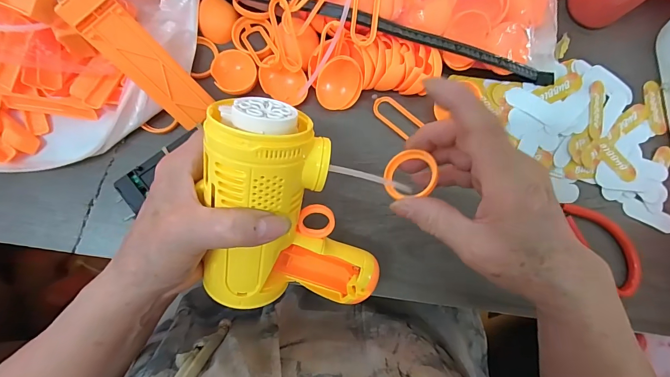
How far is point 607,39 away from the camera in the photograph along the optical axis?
329 mm

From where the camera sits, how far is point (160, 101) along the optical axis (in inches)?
10.17

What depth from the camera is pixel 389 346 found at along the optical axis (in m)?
0.248

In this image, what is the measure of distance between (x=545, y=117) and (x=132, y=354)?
14.64 inches

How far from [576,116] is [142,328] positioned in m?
0.382

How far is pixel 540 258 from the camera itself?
172 millimetres

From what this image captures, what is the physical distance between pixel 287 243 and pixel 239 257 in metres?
0.031

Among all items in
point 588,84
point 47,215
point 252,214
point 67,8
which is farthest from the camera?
point 588,84

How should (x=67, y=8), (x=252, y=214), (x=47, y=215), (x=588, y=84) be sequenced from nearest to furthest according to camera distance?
(x=252, y=214) → (x=67, y=8) → (x=47, y=215) → (x=588, y=84)

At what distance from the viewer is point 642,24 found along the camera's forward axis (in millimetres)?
333

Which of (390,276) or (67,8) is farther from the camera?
(390,276)

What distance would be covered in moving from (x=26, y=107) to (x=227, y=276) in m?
0.221

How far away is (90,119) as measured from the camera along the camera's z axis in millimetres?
270

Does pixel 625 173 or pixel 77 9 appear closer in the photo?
pixel 77 9

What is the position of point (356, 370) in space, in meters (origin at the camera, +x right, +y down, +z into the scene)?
(0.014, 0.116, 0.216)

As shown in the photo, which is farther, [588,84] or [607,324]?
[588,84]

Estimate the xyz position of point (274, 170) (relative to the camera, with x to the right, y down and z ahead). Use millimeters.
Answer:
(-31, -9, 174)

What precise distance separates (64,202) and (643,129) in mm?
507

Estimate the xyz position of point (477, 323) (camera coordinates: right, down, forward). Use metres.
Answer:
(0.180, 0.170, 0.428)

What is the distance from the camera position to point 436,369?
228 mm

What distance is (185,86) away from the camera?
0.260 meters

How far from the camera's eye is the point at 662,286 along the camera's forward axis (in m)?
0.309

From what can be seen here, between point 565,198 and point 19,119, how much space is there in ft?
1.507
